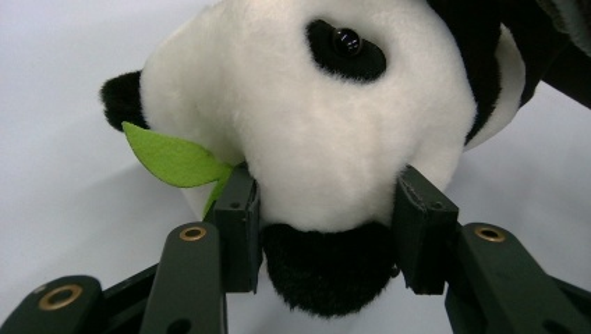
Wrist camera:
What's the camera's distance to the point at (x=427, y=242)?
roughly 75 mm
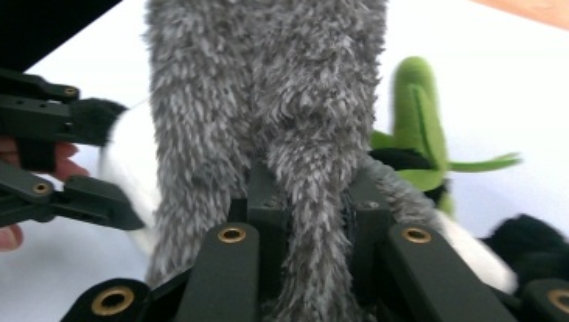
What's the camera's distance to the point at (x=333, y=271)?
roughly 76 mm
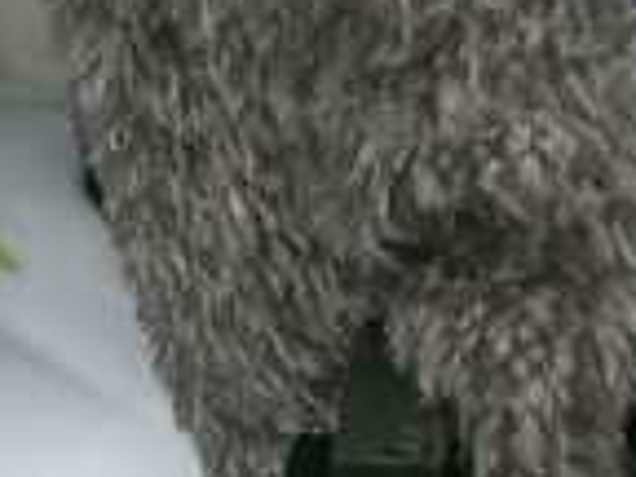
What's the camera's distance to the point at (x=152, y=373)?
roughly 200 mm
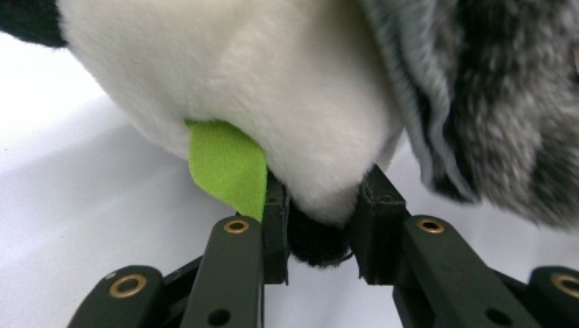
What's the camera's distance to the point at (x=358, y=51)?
roughly 89 mm
